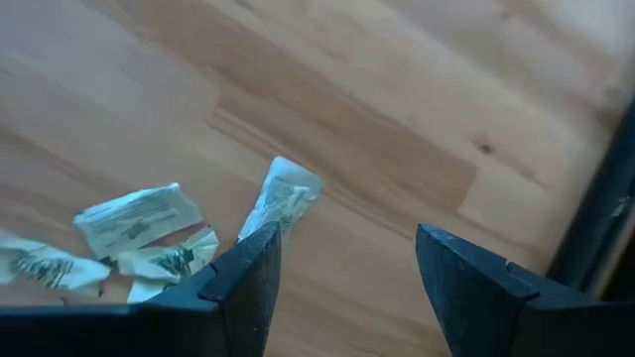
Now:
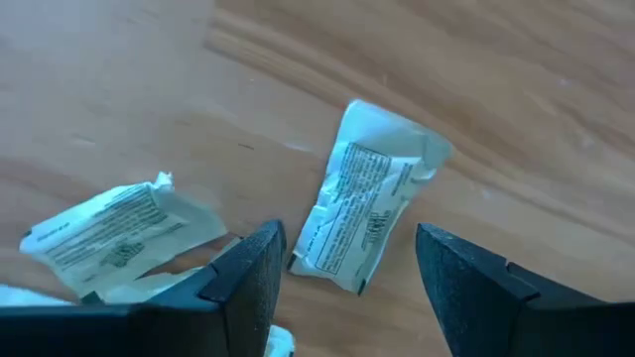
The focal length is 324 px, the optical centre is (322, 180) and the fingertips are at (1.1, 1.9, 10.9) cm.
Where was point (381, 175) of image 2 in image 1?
[288, 194]
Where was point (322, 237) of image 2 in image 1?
[255, 227]
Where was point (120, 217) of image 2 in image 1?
[143, 205]
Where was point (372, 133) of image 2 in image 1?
[285, 172]
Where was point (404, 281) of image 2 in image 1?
[299, 259]
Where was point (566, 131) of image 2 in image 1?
[384, 183]
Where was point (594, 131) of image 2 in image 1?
[399, 184]
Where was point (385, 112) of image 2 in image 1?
[293, 163]
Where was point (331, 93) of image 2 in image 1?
[266, 151]
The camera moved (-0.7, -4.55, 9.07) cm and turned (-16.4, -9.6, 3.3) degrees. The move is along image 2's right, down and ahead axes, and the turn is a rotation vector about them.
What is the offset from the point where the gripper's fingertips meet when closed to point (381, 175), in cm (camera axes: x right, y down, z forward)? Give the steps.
Same point in image 1: (288, 194)
Lens distortion: small
With the camera's turn undone = (288, 194) rotated by (16.4, 9.6, -3.3) degrees = (341, 100)
Parallax in y = 100 - 175 = -75 px
Pixels from centre = 100 - 180 = -80 px
Depth = (focal length * move down - pixels from centre * move ahead) / parallax = (324 * (-4.55) - (-80) * 9.07) / (-75) = (-1474.2 - (-725.6)) / (-75) = -748.6 / (-75) = 10.0 cm
Right of the camera = (x - centre x) * depth / focal length = (381 - 322) * 10.0 / 324 = 1.8 cm
Down from the camera = (y - centre y) * depth / focal length = (175 - 180) * 10.0 / 324 = -0.2 cm
From the fingertips = (right, down, depth) - fingertips = (1.8, -0.2, 10.0) - (1.1, 1.9, 10.9) = (0.7, -2.1, -0.9) cm
Would the fingertips close on that exact spot? no
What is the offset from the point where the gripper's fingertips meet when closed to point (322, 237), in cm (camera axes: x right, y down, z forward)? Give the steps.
Same point in image 1: (255, 227)
Lens distortion: small
With the camera's turn undone = (255, 227) rotated by (16.4, 9.6, -3.3) degrees = (311, 136)
Parallax in y = 136 - 237 = -101 px
Pixels from centre = 136 - 180 = -44 px
Depth = (focal length * move down - pixels from centre * move ahead) / parallax = (324 * (-4.55) - (-44) * 9.07) / (-101) = (-1474.2 - (-399.08)) / (-101) = -1075.12 / (-101) = 10.6 cm
Right of the camera = (x - centre x) * depth / focal length = (322 - 322) * 10.6 / 324 = 0.0 cm
Down from the camera = (y - centre y) * depth / focal length = (237 - 180) * 10.6 / 324 = 1.9 cm
From the fingertips = (right, down, depth) - fingertips = (0.0, 1.9, 10.6) - (1.1, 1.9, 10.9) = (-1.1, 0.0, -0.3) cm
Would the fingertips close on that exact spot? yes
